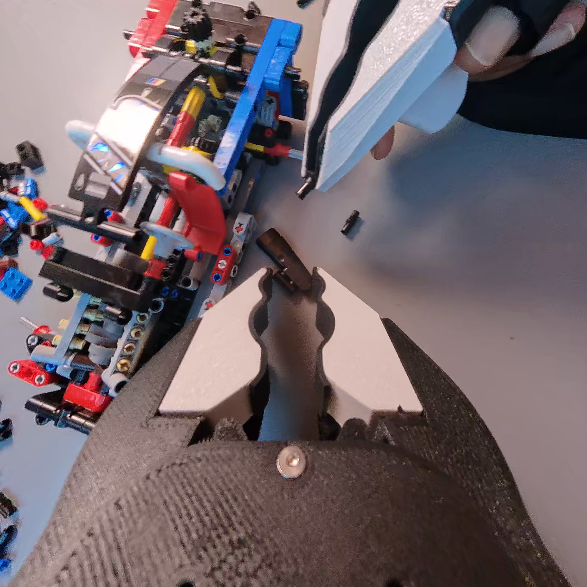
### Estimate the camera's range to the point at (x=422, y=70).
0.083 m

### please estimate depth for the point at (x=433, y=57)
0.081 m

### How far off is the point at (x=298, y=244) from whoever took this picture?
0.161 m

